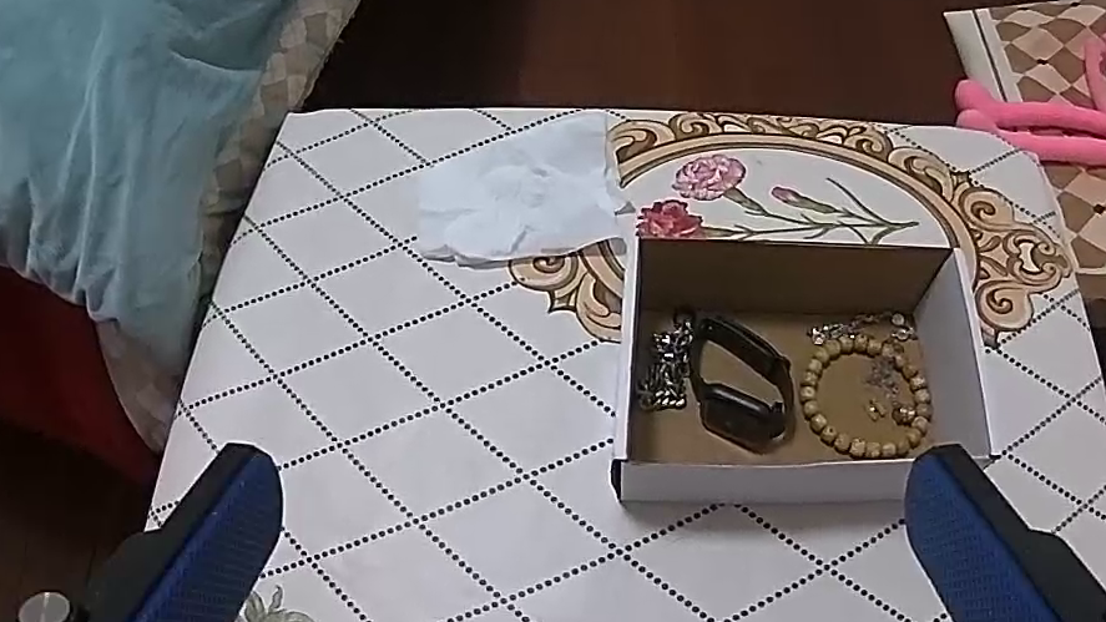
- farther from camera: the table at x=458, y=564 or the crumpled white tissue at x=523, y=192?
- The more distant is the crumpled white tissue.
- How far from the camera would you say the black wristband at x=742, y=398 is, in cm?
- About 36.3 centimeters.
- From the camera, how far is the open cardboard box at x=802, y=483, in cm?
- The camera is 32.6 centimeters from the open cardboard box at x=802, y=483.
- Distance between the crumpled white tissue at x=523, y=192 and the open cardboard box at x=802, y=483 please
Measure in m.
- Roughly 0.247 meters.
